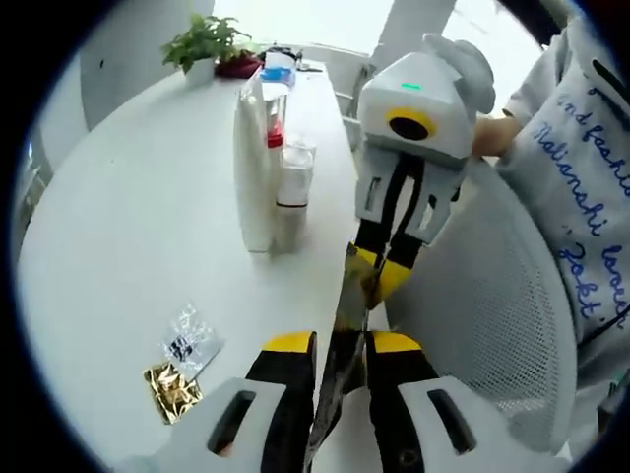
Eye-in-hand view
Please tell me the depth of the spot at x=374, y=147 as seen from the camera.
0.146 metres
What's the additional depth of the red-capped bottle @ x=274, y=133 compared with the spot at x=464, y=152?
0.054 metres
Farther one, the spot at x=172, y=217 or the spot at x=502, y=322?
the spot at x=172, y=217
